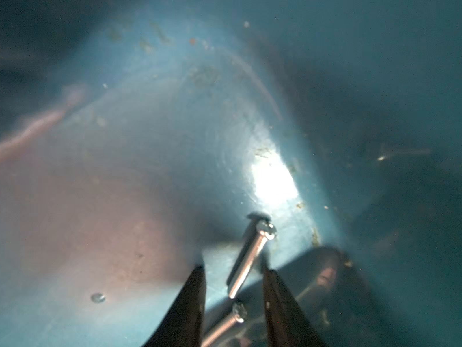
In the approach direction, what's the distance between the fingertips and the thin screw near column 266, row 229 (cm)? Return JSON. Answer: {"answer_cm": 0.6}
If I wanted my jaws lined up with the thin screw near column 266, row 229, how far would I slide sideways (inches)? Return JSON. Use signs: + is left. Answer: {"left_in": -0.6}
